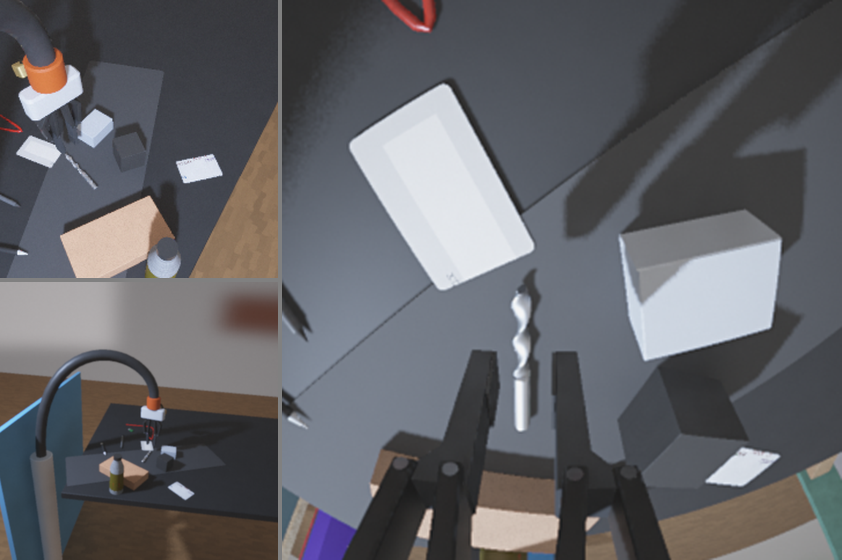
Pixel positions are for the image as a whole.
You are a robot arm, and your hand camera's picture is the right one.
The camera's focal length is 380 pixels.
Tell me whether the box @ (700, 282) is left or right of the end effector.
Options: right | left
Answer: right
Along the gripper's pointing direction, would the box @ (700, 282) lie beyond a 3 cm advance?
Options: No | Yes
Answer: No
